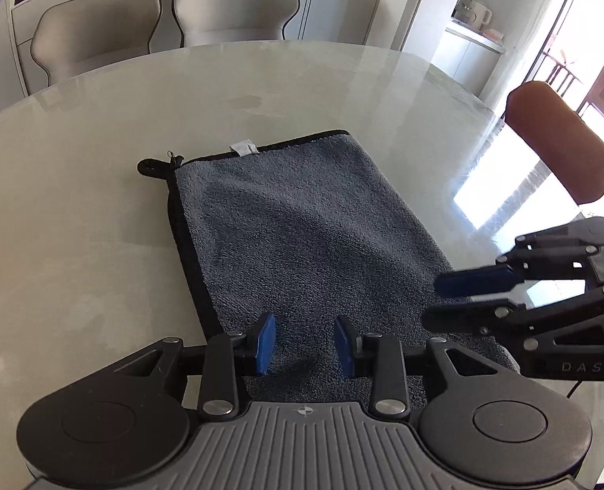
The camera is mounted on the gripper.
> Let me know the depth of point (409, 271).
21.1 cm
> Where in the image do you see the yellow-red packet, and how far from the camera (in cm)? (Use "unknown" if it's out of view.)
unknown
> Where in the image do you see the white tag, and how far from the camera (in cm)? (Use "unknown" if it's out of view.)
(244, 147), 25.1 cm
> Point to any pale glossy worktop, then give the depth in cm. (Use "unknown" if it's out of view.)
(87, 223), 19.4 cm
